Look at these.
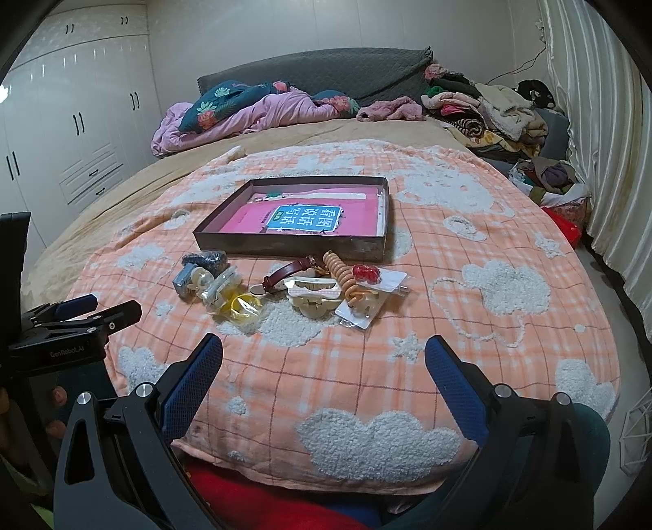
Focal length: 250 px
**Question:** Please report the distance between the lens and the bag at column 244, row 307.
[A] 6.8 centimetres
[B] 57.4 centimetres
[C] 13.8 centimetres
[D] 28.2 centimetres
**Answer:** [D] 28.2 centimetres

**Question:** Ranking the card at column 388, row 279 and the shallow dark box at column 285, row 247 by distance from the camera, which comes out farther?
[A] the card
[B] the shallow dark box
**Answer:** [B] the shallow dark box

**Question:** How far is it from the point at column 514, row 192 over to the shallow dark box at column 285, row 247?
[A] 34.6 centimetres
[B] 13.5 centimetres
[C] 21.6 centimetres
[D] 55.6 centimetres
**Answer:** [D] 55.6 centimetres

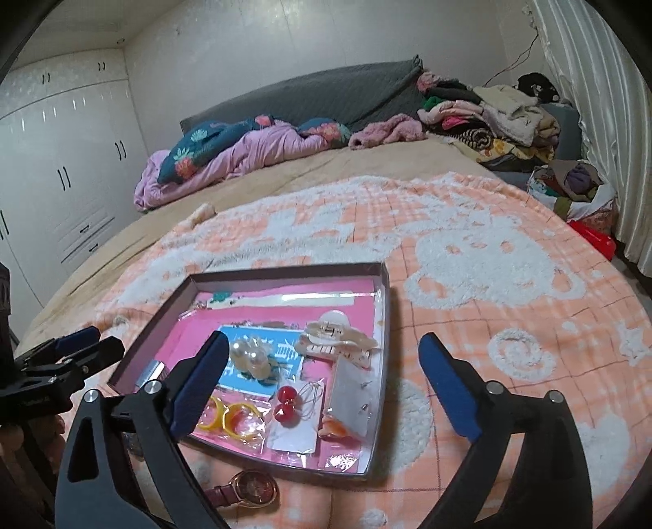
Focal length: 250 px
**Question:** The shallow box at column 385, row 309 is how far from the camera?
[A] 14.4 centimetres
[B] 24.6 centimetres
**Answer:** [B] 24.6 centimetres

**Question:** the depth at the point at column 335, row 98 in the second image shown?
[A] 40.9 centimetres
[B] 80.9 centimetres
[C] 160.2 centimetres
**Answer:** [C] 160.2 centimetres

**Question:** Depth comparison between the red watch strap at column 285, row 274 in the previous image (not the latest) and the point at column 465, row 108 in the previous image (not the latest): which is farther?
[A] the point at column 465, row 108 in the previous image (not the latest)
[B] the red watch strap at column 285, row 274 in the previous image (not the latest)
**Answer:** [A] the point at column 465, row 108 in the previous image (not the latest)

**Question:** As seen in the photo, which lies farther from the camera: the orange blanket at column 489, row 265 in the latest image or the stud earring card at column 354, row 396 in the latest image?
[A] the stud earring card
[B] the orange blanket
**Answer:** [B] the orange blanket

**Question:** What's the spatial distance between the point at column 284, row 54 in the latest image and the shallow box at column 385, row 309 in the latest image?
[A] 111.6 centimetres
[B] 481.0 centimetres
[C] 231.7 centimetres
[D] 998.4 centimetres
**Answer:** [C] 231.7 centimetres

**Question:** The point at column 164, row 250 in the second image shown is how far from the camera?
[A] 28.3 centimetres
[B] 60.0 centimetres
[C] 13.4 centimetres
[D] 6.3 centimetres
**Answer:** [B] 60.0 centimetres

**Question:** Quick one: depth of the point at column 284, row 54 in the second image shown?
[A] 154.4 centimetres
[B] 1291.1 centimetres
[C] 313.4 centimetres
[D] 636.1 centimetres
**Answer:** [A] 154.4 centimetres

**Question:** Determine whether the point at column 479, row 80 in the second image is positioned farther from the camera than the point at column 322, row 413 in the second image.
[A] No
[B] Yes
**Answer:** [B] Yes

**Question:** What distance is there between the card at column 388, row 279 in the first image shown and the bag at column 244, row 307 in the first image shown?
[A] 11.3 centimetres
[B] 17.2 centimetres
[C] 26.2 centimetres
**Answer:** [B] 17.2 centimetres

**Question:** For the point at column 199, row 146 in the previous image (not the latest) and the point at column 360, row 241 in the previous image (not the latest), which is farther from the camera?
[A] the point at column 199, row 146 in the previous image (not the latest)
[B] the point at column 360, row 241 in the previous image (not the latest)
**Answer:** [A] the point at column 199, row 146 in the previous image (not the latest)

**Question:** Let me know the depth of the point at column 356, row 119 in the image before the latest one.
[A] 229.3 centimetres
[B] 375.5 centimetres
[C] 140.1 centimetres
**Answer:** [C] 140.1 centimetres

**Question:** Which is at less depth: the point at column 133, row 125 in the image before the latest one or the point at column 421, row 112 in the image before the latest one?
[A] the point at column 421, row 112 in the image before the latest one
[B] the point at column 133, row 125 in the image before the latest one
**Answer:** [A] the point at column 421, row 112 in the image before the latest one

